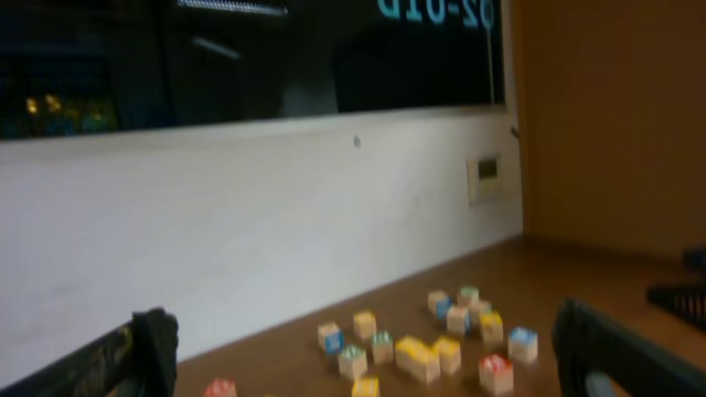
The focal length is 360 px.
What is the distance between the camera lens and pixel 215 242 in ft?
2.044

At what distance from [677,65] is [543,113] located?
305mm

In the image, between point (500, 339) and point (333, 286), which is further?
point (333, 286)

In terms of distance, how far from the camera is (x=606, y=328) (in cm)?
7.6

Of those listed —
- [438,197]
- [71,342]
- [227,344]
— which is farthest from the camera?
[438,197]

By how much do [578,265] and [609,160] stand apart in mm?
307

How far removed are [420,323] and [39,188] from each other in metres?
0.629

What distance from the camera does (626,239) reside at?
0.922 metres

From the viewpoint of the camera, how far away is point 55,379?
0.205 feet

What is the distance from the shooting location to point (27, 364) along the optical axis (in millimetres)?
497

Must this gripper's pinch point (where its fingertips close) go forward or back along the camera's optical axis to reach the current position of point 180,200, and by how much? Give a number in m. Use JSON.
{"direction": "forward", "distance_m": 0.493}

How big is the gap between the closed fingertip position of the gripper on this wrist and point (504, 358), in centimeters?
52.4

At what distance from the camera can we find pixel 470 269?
879mm

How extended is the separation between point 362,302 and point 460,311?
227mm

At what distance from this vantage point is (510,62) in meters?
1.095

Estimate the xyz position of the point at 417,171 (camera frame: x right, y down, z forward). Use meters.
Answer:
(0.154, -0.067, 0.871)

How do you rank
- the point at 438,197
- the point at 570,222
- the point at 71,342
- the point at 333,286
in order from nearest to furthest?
the point at 71,342
the point at 333,286
the point at 438,197
the point at 570,222

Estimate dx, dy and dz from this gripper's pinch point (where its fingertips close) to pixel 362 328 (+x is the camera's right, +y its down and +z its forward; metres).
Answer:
(0.016, 0.187, 0.519)

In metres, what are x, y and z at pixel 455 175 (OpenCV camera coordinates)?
(0.268, -0.062, 0.951)

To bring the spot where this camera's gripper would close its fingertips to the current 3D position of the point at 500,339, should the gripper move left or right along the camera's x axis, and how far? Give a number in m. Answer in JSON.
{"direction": "right", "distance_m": 0.233}

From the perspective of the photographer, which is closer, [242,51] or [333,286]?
[242,51]

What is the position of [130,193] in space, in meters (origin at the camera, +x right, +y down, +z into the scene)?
(-0.346, -0.009, 0.551)

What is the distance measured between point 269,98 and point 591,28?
85.1 cm

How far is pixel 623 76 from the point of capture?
881mm

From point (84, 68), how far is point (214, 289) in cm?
39.8

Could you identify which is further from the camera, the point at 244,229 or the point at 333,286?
the point at 333,286

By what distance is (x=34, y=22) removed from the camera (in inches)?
19.58
